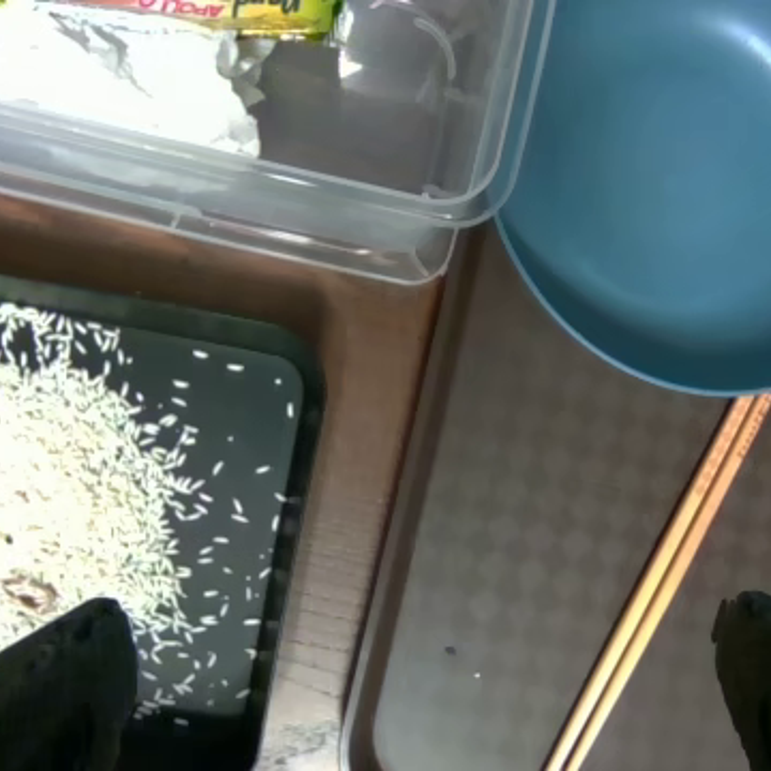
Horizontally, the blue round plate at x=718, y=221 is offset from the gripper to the right.
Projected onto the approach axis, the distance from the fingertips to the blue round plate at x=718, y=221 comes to 26.5 centimeters.
